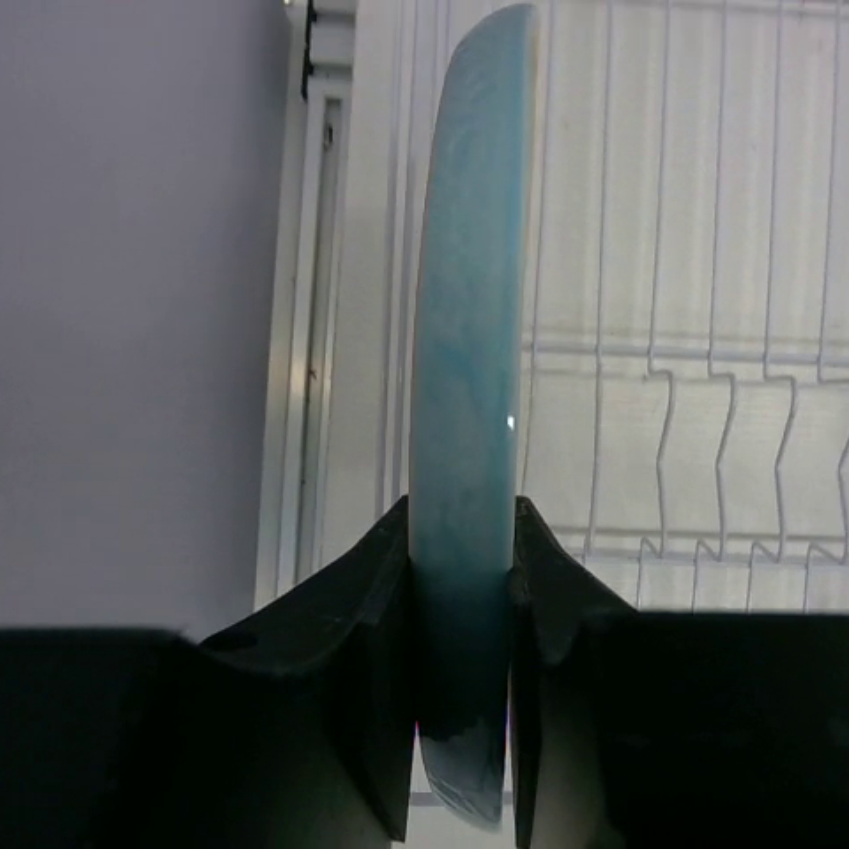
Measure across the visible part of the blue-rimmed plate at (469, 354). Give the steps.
Real span ≈ 1.6 cm
Edges: (413, 413), (515, 417)
Span in the image = √((515 - 413)² + (417 - 413)²) = 102 px
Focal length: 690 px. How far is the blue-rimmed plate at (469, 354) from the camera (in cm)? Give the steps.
Distance = focal length × real span / span in the image = 690 × 1.6 / 102 = 10.8 cm
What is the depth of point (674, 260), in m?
0.37
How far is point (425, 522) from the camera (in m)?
0.11
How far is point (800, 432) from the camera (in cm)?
38.0
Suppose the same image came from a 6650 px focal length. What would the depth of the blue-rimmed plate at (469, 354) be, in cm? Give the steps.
Distance = focal length × real span / span in the image = 6650 × 1.6 / 102 = 104.3 cm
